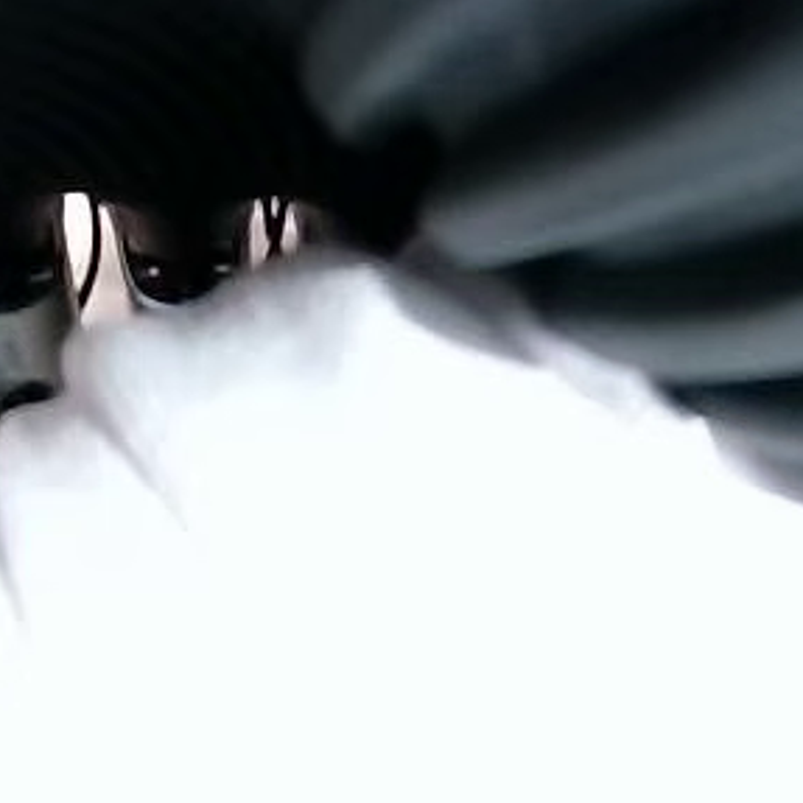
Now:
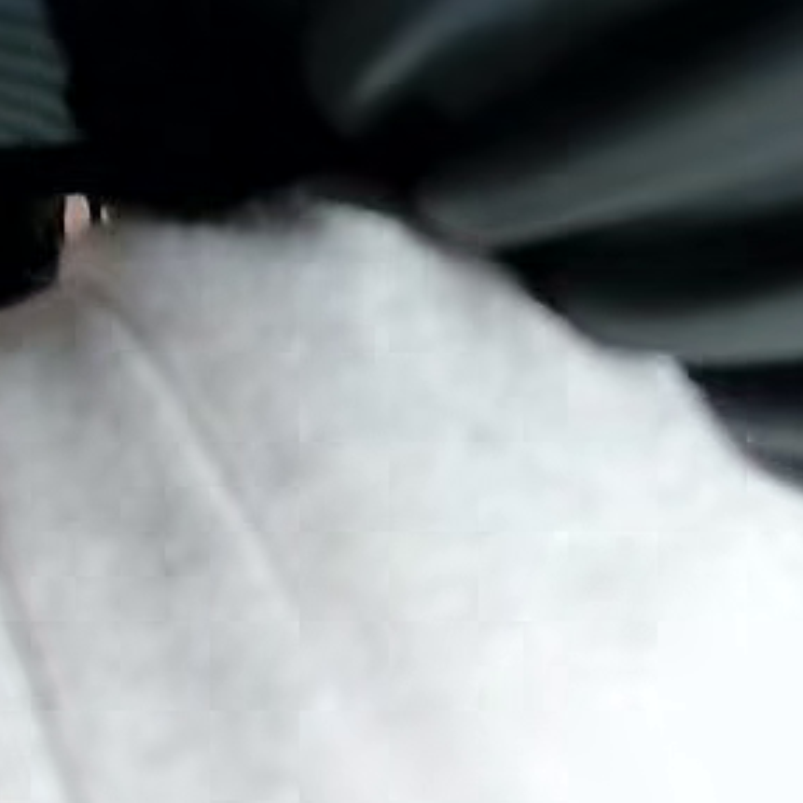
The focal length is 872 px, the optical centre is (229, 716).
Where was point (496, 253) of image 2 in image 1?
on the gripper
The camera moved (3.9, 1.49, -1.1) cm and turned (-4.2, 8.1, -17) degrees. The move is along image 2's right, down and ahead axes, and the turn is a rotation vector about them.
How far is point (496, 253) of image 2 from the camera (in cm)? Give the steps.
In image 1: it moves with the camera, so can't triangulate
Depth by eye ≈ 6.8 cm
